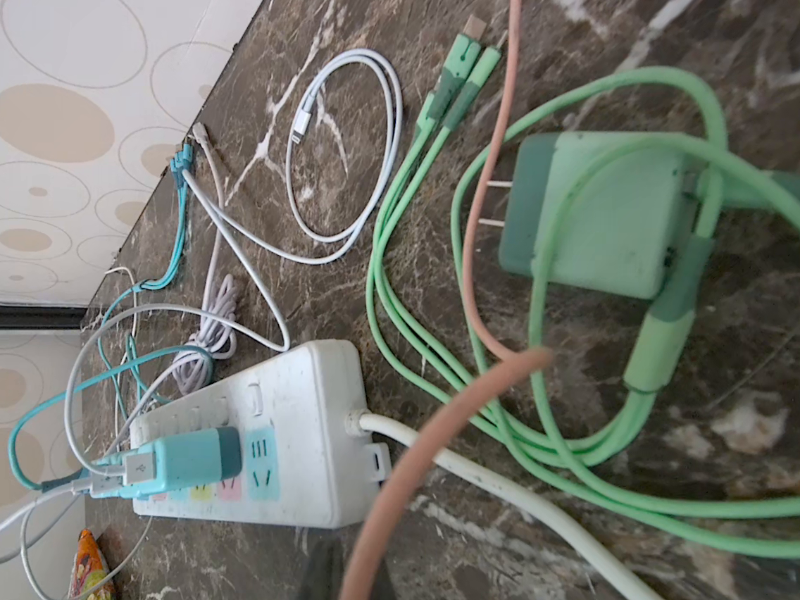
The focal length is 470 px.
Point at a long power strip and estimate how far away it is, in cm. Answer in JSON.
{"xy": [312, 475], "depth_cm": 21.7}
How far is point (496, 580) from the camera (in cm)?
17.5
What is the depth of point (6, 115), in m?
0.443
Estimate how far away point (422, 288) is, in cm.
21.1
